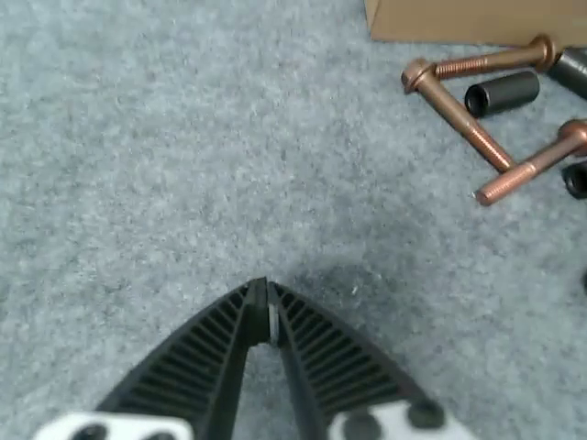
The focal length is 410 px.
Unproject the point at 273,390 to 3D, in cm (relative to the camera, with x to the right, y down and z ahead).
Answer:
(-0.7, 6.5, 15.9)

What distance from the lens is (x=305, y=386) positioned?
8.4cm

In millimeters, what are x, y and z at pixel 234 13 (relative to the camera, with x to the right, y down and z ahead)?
(-35, -123, 248)

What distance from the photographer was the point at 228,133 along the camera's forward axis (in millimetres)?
209

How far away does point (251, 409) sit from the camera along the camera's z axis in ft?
0.508

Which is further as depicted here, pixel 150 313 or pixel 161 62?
pixel 161 62

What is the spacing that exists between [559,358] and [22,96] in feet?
0.907

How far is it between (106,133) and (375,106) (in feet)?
0.455

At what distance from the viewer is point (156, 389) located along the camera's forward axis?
82mm

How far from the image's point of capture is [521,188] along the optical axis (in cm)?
20.8

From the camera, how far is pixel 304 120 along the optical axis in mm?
217

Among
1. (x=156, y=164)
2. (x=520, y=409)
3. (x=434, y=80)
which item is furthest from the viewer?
(x=434, y=80)

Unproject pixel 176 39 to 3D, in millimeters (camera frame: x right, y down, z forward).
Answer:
(-65, -102, 235)

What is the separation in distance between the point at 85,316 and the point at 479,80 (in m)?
0.234

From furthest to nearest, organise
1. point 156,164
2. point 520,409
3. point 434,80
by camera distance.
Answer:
point 434,80
point 156,164
point 520,409

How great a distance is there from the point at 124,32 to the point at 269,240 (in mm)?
150

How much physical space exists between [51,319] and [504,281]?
0.191 m

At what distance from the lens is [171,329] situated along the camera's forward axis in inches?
6.52

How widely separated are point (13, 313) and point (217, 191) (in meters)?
0.096

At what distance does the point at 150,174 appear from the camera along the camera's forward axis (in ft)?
0.641

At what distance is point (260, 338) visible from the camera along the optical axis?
0.119 metres

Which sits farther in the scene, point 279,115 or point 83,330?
point 279,115
